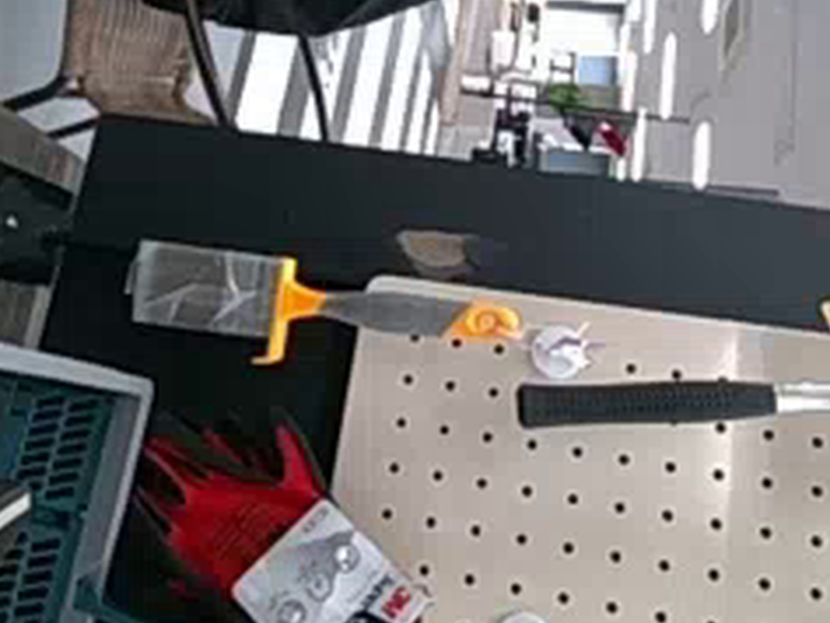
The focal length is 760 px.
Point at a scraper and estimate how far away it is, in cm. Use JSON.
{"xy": [208, 288], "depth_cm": 47.9}
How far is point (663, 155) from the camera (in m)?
4.351
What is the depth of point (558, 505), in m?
0.471
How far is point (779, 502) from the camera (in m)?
0.455
